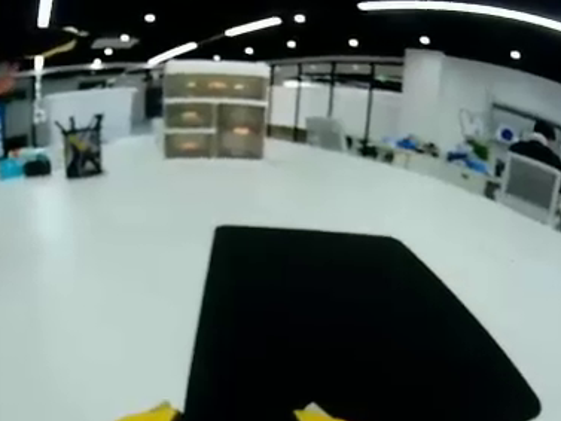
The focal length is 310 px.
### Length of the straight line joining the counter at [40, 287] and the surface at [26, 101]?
approx. 757.0cm

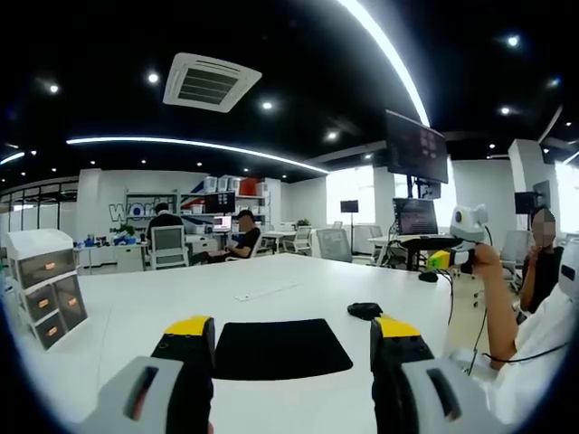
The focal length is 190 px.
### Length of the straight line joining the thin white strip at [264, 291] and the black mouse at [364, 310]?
approx. 36.5cm

